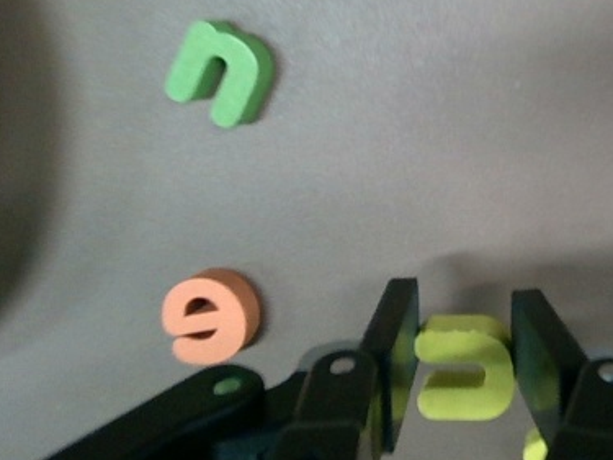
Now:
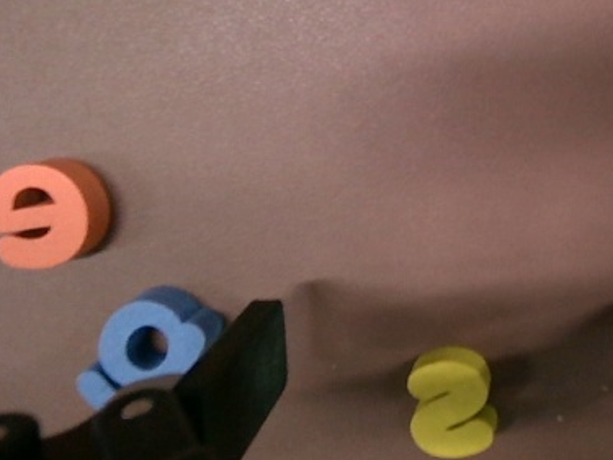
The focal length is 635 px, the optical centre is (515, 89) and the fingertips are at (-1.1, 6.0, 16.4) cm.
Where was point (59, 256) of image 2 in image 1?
[226, 351]
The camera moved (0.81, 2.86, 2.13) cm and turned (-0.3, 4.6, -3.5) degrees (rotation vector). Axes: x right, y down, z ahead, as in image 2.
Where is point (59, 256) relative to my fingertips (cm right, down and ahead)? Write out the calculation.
Match in image 1: (226, 351)
Lens distortion: small
Without the rotation = (226, 351) rotated by (0.3, -4.6, 3.5) degrees = (146, 338)
Disparity in x = 146 − 59 = 87 px
Pixels from centre = 146 − 515 = -369 px
Depth = (focal length × move right − pixels from centre × move ahead) / disparity = (635 × 0.81 − (-369) × 2.13) / 87 = (514.35 − (-785.97)) / 87 = 1300.32 / 87 = 14.9 cm
Right of the camera ≈ -10.9 cm
Down from the camera ≈ 4.0 cm
From the fingertips = (right, down, depth) − fingertips = (-10.9, 4.0, 14.9) − (-1.1, 6.0, 16.4) = (-9.8, -2.0, -1.5) cm
Between the fingers? no
